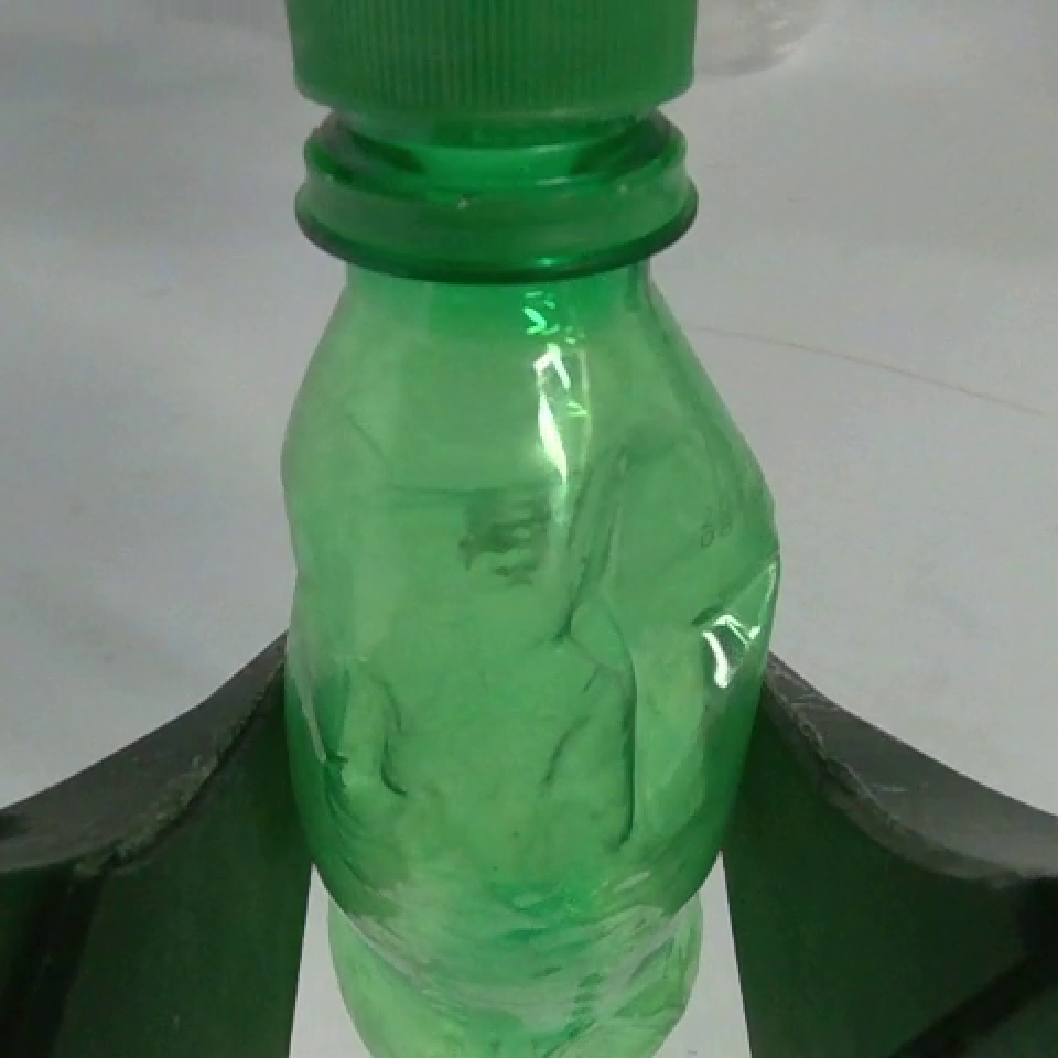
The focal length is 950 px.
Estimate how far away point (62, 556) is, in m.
0.41
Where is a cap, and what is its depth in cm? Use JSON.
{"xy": [424, 60], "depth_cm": 6.0}
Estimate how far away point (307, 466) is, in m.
0.08
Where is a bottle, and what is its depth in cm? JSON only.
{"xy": [527, 501], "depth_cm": 7.5}
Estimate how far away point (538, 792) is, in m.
0.09
